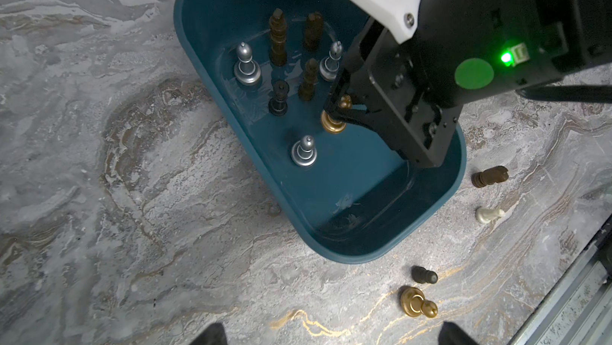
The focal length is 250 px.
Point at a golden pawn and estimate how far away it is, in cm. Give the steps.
Location: (414, 304)
Edges: (403, 292), (431, 317)
Size in the image = sqrt((431 - 403)^2 + (317 - 292)^2) = 38 px
Actual size: about 3.4 cm
Depth = focal length * actual size / size in the image = 250 * 3.4 / 38 = 22.4 cm
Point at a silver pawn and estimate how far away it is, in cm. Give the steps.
Location: (246, 67)
Edges: (247, 44), (247, 85)
Size in the image = 85 - 44 = 41 px
Actual size: about 3.5 cm
Depth = focal length * actual size / size in the image = 250 * 3.5 / 41 = 21.3 cm
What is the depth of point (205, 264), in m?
0.216
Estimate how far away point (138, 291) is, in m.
0.202
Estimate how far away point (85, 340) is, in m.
0.189
